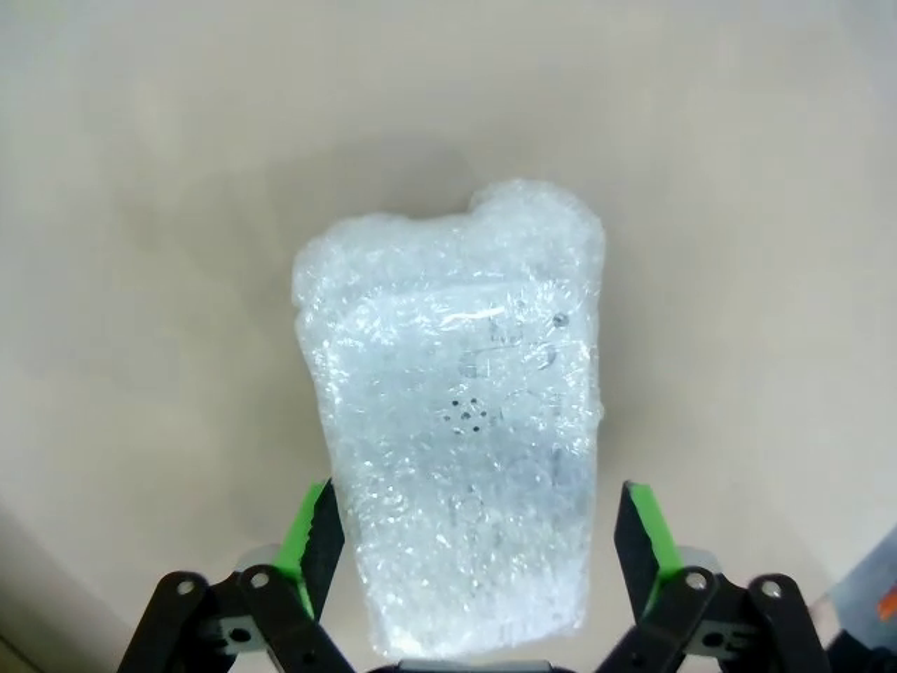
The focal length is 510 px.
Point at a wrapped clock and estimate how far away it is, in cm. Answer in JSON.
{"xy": [456, 422], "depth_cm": 13.3}
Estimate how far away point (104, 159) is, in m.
0.146
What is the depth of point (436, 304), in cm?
12.3
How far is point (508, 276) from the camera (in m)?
0.123
